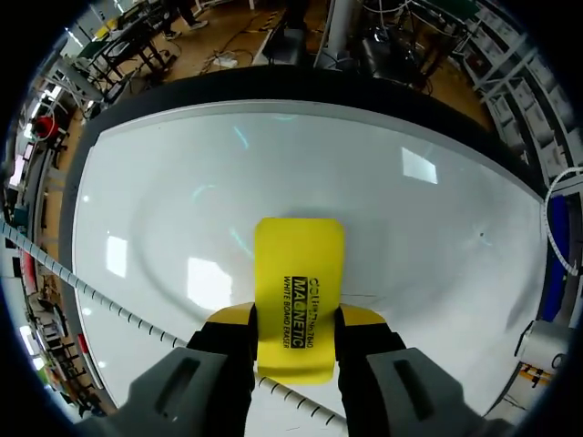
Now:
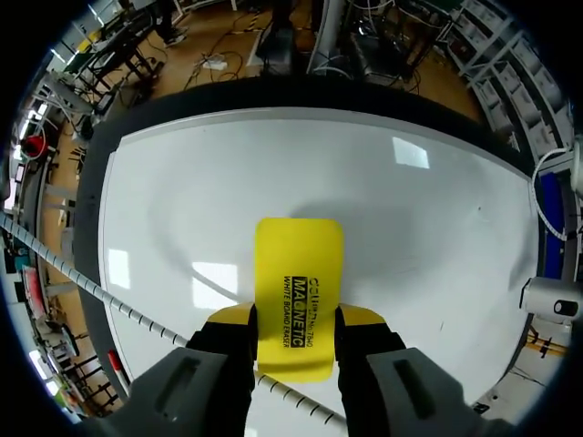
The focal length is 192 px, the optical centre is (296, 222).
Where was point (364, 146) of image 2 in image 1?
[334, 147]
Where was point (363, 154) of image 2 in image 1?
[330, 158]
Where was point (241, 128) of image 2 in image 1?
[189, 127]
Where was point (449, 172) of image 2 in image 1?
[455, 189]
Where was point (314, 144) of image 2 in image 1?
[264, 144]
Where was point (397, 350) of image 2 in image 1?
on the gripper
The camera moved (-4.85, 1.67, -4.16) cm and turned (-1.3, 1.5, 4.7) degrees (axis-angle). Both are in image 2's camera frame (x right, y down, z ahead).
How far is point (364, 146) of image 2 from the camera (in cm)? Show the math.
Same point in image 1: (334, 147)
Lens distortion: too large to triangulate
Depth ≈ 17.1 cm
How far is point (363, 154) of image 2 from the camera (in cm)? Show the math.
Same point in image 1: (330, 158)
Lens distortion: too large to triangulate
Depth ≈ 17.0 cm
